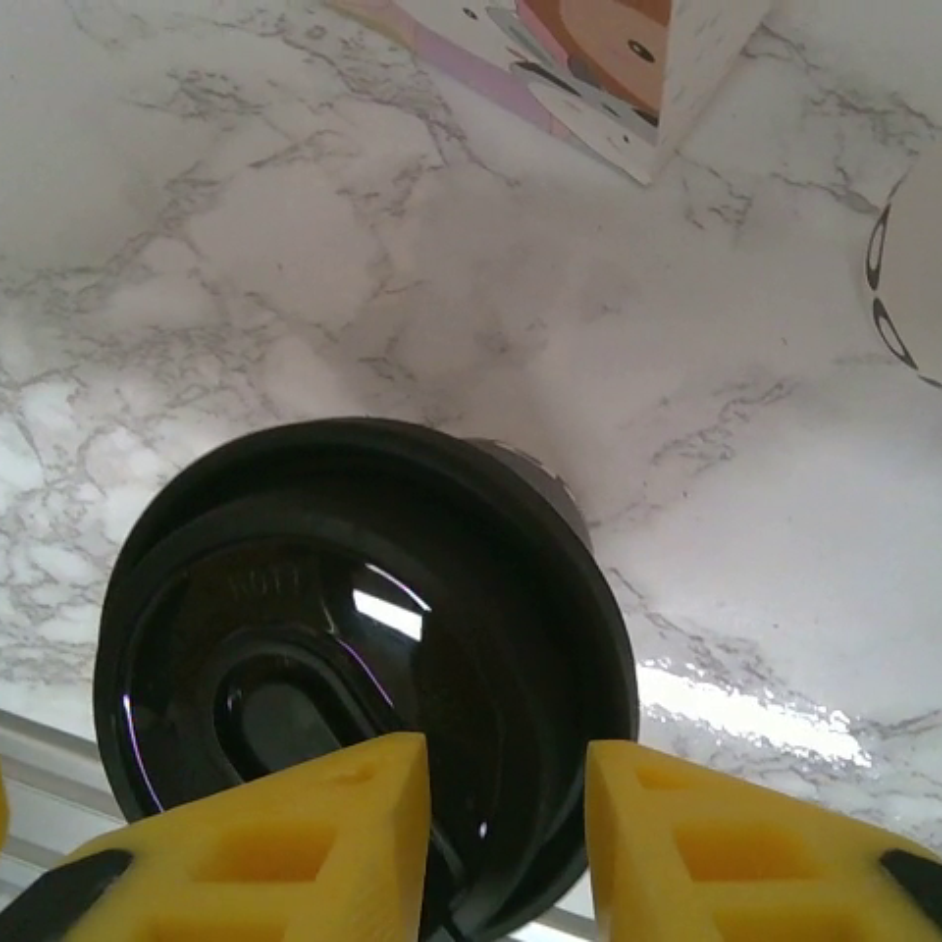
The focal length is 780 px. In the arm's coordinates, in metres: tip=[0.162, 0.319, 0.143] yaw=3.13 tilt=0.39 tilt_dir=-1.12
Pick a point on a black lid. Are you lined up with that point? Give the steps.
Black lid: at (348, 628)
Where the gripper would land: (519, 741)
Error right in the picture ≈ -0.023 m
Error up in the picture ≈ 0.014 m
Picture right, in the arm's axes = (cos(yaw), sin(yaw)) = (cos(3.13), sin(3.13)) = (-1.000, 0.012)
Picture up, in the arm's axes = (-sin(yaw), cos(yaw)) = (-0.012, -1.000)
Move = error right * picture right + error up * picture up = -0.023 * (-1.000, 0.012) + 0.014 * (-0.012, -1.000) = (0.023, -0.014) m
Goal = tip + move = (0.162, 0.319) + (0.023, -0.014) = (0.185, 0.305) m
Length of the move = sqrt(0.023^2 + (-0.014)^2) = 0.027 m
Lined up (within 0.02 m)? 0.027 >= 0.02, so no
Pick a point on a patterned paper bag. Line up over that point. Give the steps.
Patterned paper bag: at (603, 50)
Where the gripper would land: (519, 741)
Error right in the picture ≈ 0.007 m
Error up in the picture ≈ 0.105 m
Picture right, in the arm's axes = (cos(yaw), sin(yaw)) = (cos(3.13), sin(3.13)) = (-1.000, 0.012)
Picture up, in the arm's axes = (-sin(yaw), cos(yaw)) = (-0.012, -1.000)
Move = error right * picture right + error up * picture up = 0.007 * (-1.000, 0.012) + 0.105 * (-0.012, -1.000) = (-0.008, -0.105) m
Goal = tip + move = (0.162, 0.319) + (-0.008, -0.105) = (0.154, 0.214) m
Length of the move = sqrt((-0.008)^2 + (-0.105)^2) = 0.105 m
Lined up before moving (within 0.02 m)? 0.105 >= 0.02, so no
